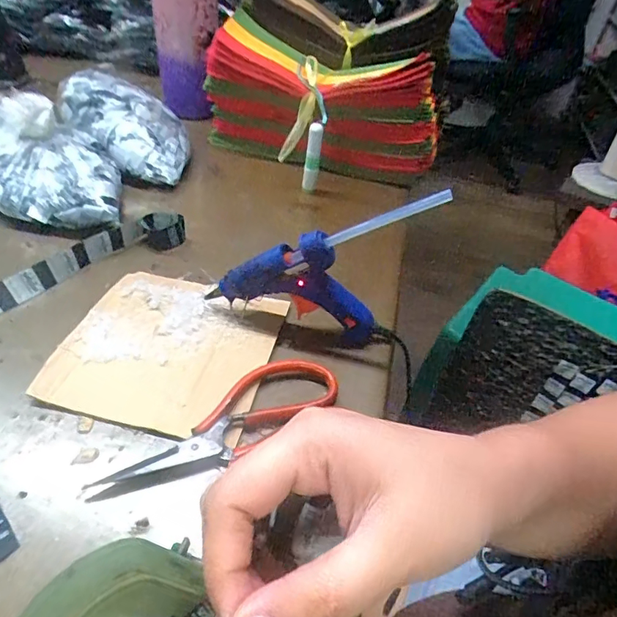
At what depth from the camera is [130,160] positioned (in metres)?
0.553

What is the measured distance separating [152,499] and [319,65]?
552 mm

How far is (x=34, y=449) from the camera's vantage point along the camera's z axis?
1.019 feet

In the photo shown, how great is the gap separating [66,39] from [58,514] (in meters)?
0.896

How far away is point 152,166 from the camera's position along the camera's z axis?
55.9 cm

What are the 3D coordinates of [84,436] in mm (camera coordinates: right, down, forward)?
(-152, 87, 322)

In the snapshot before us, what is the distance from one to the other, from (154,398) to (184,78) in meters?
0.555

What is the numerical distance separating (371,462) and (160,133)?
1.745 feet

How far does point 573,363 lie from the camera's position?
661mm

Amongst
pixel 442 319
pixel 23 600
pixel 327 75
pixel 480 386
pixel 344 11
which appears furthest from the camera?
pixel 442 319

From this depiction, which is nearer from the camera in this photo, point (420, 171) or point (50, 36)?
point (420, 171)

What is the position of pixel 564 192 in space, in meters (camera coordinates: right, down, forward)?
(0.965, -0.438, 1.781)

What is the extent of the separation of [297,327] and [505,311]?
415mm

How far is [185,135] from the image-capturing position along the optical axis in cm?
60.8

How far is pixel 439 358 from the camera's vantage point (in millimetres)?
816

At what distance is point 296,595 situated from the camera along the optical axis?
0.446 feet

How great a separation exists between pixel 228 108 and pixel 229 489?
605mm

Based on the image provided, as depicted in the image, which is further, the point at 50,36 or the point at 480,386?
the point at 50,36

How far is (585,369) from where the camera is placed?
0.654 m

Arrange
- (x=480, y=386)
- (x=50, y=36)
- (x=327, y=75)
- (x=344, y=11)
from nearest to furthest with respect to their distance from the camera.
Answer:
(x=327, y=75) → (x=344, y=11) → (x=480, y=386) → (x=50, y=36)

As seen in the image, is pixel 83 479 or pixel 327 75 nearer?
pixel 83 479

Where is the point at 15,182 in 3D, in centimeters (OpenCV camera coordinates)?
(-29.7, -12.7, 47.9)

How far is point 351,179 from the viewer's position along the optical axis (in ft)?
2.089
